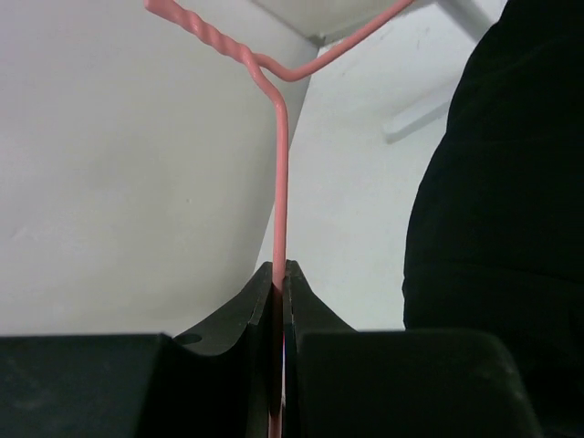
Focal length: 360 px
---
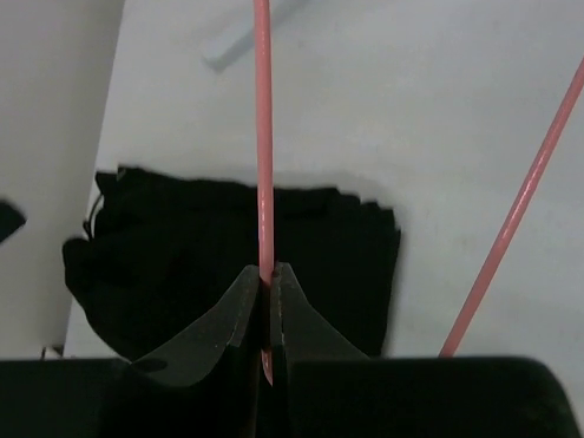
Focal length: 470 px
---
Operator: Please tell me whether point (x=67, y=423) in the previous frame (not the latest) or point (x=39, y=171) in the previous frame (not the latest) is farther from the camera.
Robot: Between point (x=67, y=423) in the previous frame (not the latest) and point (x=39, y=171) in the previous frame (not the latest), the one lying at greater depth is point (x=39, y=171) in the previous frame (not the latest).
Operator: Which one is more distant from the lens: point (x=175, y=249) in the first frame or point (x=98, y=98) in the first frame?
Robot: Between point (x=175, y=249) in the first frame and point (x=98, y=98) in the first frame, the greater distance from the camera belongs to point (x=175, y=249) in the first frame.
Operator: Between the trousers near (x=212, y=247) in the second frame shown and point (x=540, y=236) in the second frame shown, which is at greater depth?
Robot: From the camera's viewpoint, the farther of the trousers near (x=212, y=247) in the second frame shown and point (x=540, y=236) in the second frame shown is the trousers near (x=212, y=247) in the second frame shown.
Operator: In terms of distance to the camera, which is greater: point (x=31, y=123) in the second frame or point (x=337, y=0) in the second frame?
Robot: Comparing point (x=31, y=123) in the second frame with point (x=337, y=0) in the second frame, the object at greater depth is point (x=31, y=123) in the second frame.
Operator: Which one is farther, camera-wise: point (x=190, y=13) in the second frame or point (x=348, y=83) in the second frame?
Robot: Of the two, point (x=190, y=13) in the second frame and point (x=348, y=83) in the second frame, the farther is point (x=190, y=13) in the second frame.
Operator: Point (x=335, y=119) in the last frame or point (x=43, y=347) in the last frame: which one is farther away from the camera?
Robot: Between point (x=335, y=119) in the last frame and point (x=43, y=347) in the last frame, the one lying at greater depth is point (x=43, y=347) in the last frame.
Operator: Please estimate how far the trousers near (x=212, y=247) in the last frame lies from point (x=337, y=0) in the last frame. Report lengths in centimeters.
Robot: Point (x=337, y=0) in the last frame lies at a distance from the trousers near (x=212, y=247) in the last frame of about 25.2 cm.
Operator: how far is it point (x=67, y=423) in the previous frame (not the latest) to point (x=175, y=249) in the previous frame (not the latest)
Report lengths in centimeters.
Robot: Point (x=175, y=249) in the previous frame (not the latest) lies at a distance from point (x=67, y=423) in the previous frame (not the latest) of about 78.9 cm.
